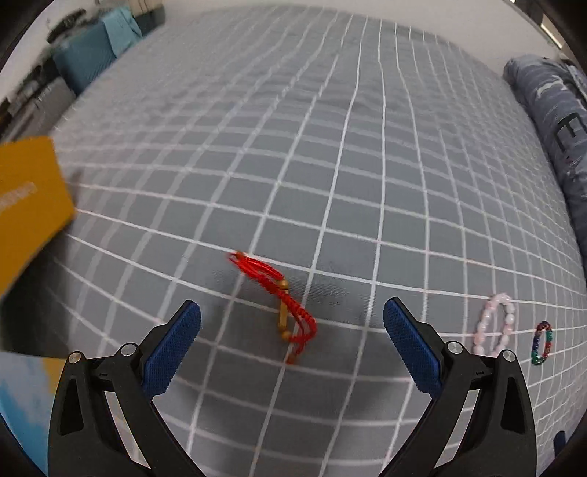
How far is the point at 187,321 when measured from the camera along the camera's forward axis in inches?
3.78

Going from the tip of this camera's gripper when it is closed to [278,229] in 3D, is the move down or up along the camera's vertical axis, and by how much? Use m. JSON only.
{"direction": "up", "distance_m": 0.044}

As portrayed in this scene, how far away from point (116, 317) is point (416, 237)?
0.276m

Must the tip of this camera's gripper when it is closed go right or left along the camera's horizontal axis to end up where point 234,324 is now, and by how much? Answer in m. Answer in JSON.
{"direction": "left", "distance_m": 0.041}

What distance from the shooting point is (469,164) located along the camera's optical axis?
0.800ft

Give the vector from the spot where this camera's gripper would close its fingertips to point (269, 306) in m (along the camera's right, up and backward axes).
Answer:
(-0.017, -0.011, -0.026)

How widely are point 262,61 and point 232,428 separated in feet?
1.749

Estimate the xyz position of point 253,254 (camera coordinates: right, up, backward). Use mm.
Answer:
(-31, -10, -174)

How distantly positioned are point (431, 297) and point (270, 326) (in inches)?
5.26

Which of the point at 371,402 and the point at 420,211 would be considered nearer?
the point at 371,402

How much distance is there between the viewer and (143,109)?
27.7cm

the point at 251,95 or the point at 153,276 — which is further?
the point at 251,95

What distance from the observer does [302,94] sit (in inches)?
10.95

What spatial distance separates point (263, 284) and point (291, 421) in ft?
0.342

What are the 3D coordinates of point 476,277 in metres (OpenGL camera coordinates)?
(0.183, -0.036, -0.168)

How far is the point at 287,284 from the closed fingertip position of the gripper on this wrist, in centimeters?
3.3

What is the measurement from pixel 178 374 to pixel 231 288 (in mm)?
80

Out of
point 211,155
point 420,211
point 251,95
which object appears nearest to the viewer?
point 420,211

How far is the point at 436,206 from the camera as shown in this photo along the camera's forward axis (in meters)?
0.203

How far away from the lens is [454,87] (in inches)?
13.43

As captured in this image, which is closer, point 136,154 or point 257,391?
point 257,391

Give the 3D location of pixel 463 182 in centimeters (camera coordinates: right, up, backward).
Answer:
(22.3, 7.7, -22.5)

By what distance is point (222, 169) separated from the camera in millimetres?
211

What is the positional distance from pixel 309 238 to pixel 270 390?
0.395ft

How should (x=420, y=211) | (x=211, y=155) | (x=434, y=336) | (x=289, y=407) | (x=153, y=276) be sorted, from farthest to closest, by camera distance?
1. (x=211, y=155)
2. (x=420, y=211)
3. (x=153, y=276)
4. (x=289, y=407)
5. (x=434, y=336)

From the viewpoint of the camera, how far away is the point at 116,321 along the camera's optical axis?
13.9 cm

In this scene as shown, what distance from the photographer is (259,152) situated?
0.733ft
